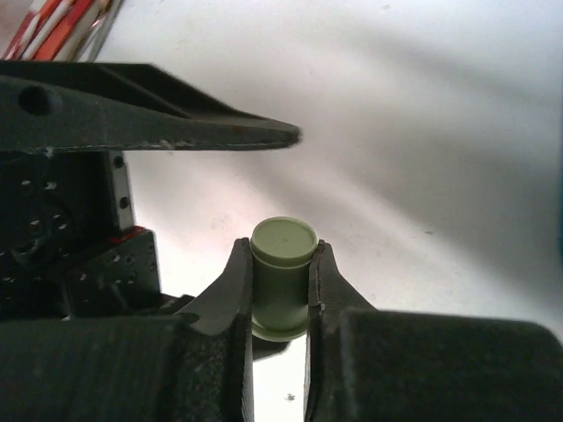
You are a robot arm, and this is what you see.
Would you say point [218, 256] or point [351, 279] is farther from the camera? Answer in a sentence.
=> My answer is point [218, 256].
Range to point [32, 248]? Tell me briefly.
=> 0.129 m from the camera.
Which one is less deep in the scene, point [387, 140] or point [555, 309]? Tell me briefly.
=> Should be point [555, 309].
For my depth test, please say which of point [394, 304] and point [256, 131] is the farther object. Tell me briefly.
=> point [394, 304]
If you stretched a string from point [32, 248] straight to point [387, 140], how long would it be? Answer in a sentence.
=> It's about 0.222 m.
